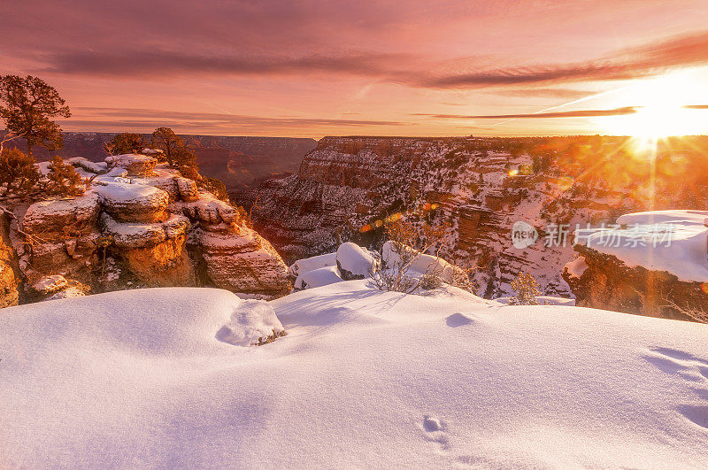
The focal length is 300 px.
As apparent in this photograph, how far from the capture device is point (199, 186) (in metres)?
19.7

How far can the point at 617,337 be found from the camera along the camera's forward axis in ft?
12.8

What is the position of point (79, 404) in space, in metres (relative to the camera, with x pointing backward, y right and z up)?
(-3.00, -2.72, -1.67)

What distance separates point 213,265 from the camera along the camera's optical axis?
15695mm

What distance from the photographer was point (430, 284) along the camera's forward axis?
9.43 metres

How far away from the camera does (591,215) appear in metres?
26.8

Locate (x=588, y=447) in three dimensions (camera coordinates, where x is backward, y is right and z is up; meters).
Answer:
(-2.44, 1.89, -1.71)

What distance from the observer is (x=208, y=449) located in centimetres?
254

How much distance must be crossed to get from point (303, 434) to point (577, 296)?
16.8 meters

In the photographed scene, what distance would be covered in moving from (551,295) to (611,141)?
2711cm

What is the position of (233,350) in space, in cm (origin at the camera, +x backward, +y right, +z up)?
(-460, -183, -175)

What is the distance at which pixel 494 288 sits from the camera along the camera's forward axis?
26656 mm

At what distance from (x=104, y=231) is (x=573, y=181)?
121 ft

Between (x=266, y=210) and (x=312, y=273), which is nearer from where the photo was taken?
(x=312, y=273)

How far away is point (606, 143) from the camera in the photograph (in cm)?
3572

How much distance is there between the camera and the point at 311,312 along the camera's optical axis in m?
6.63

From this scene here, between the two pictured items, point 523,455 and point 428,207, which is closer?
point 523,455

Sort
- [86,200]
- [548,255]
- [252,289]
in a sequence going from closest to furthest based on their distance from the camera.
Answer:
[86,200], [252,289], [548,255]

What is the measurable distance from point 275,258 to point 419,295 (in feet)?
34.6

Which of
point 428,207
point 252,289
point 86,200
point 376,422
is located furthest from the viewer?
point 428,207

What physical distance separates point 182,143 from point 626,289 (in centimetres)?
2613

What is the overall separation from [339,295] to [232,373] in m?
4.43

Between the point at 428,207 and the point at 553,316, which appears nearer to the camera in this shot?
the point at 553,316
